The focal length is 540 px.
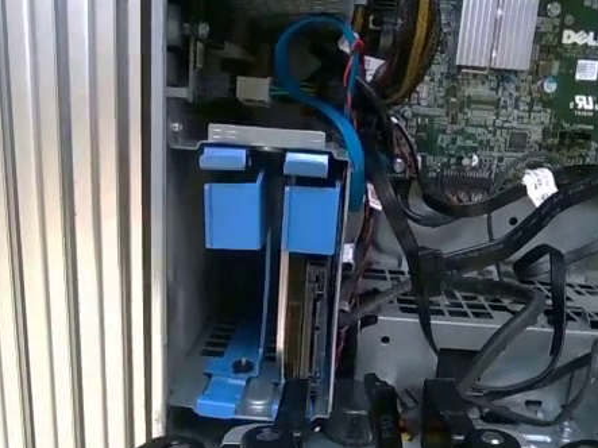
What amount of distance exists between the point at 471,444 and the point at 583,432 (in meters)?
0.187

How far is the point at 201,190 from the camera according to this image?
0.255 meters

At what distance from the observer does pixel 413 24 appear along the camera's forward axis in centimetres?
24.1

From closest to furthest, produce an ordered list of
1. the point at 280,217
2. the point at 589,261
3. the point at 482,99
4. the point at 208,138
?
1. the point at 208,138
2. the point at 280,217
3. the point at 482,99
4. the point at 589,261

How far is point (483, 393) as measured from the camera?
26.3 centimetres

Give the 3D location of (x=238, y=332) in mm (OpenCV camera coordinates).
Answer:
(-33, 59, 291)

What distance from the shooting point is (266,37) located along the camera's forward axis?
0.274 meters

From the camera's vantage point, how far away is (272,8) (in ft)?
0.775

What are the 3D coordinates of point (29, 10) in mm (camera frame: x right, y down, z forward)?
(-172, -136, 347)

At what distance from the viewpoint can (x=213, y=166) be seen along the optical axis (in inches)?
7.90

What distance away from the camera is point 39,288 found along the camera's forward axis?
0.390 metres

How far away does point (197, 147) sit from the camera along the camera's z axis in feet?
0.674

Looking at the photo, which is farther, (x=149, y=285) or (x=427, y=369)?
(x=427, y=369)

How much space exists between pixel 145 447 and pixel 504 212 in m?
0.296

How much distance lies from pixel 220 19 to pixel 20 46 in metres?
0.197

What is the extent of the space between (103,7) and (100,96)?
55mm

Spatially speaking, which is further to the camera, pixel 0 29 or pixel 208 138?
pixel 0 29

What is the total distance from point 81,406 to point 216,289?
0.188m

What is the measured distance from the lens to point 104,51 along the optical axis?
13.79 inches

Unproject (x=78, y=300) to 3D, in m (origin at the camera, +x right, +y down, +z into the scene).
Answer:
(-0.158, 0.055, 0.390)

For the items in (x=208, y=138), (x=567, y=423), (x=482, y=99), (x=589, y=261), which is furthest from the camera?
(x=589, y=261)

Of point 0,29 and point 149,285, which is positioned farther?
point 0,29

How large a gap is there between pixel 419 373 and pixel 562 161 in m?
0.162
